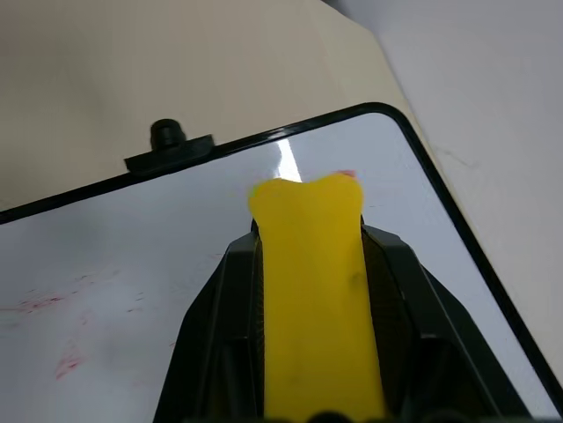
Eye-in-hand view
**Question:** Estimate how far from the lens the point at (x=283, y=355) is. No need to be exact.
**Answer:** 0.08 m.

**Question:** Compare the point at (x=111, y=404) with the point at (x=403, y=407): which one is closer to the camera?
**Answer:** The point at (x=403, y=407).

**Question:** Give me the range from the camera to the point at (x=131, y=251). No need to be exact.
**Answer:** 0.11 m.

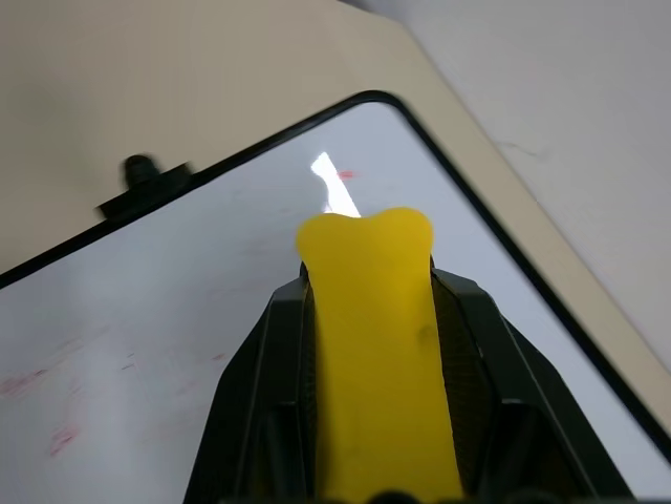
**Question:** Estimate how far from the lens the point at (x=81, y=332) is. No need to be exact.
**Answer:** 0.12 m.

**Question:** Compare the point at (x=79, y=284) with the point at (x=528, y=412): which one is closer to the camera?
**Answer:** The point at (x=528, y=412).

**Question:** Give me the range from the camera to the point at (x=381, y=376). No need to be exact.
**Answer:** 0.08 m.

